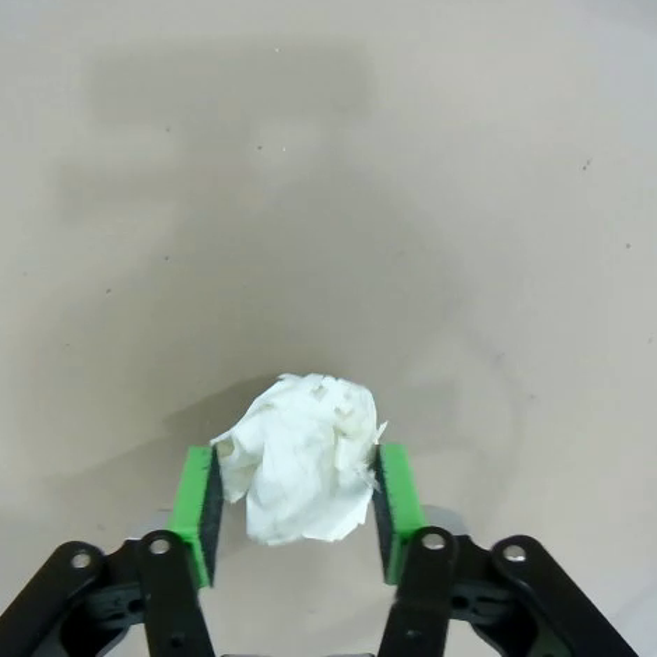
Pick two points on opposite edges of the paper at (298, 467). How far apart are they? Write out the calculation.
Physical size ≈ 4.6 cm
Endpoints: (298, 376), (298, 538)
Size in pixels = 538 − 376 = 162 px
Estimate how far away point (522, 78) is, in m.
0.137
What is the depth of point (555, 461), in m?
0.189
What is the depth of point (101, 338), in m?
0.145
